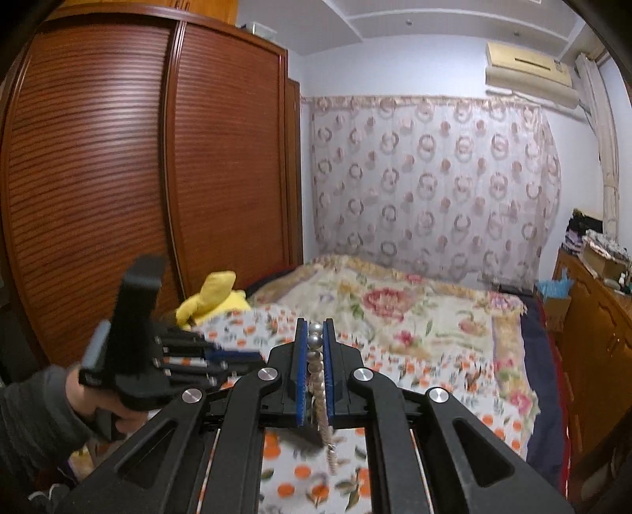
Question: Give the depth of the wooden wardrobe at (119, 178) relative to the camera. Give it in cm. Number only.
Answer: 61.4

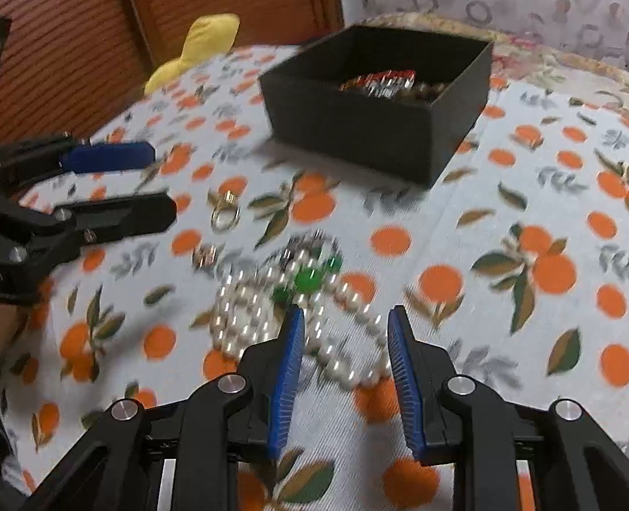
Question: Give the depth of the spot at pixel (359, 122) relative to the camera. Give it in cm. Number only.
Answer: 19.7

